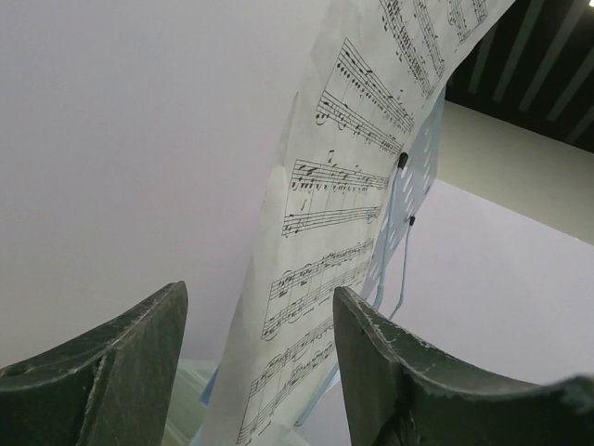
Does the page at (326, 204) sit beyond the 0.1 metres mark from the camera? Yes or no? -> yes
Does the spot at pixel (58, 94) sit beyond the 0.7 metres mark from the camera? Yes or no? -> no
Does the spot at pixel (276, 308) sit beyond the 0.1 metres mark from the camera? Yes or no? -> yes
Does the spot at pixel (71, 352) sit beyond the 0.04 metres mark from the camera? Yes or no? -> yes
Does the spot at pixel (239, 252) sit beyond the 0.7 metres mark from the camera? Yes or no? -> yes
